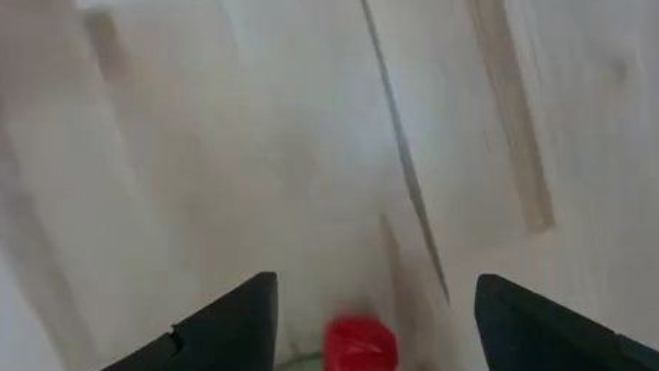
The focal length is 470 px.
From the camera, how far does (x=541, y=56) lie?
0.17 meters

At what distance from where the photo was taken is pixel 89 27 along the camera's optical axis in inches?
6.37

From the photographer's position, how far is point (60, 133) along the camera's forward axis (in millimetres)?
162

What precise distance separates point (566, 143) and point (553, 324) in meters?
0.11

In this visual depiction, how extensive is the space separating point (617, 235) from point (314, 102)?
0.12 m

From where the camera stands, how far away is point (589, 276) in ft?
0.56

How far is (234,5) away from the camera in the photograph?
0.16 m

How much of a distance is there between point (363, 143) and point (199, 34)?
6.6cm

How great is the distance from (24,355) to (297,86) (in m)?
0.13

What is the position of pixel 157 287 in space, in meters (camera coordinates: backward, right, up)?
(-0.162, -0.059, -0.035)

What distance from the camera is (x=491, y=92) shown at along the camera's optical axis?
16.7 cm

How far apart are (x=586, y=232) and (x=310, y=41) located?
0.12 metres

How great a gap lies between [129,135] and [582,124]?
0.16 meters

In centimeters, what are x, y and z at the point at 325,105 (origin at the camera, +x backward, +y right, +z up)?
(-16.5, -0.1, 2.7)

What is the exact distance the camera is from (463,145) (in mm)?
167

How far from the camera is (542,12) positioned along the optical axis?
0.17 metres

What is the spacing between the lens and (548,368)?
7.4cm

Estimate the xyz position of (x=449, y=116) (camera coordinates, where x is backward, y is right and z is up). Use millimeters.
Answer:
(-167, 42, 24)
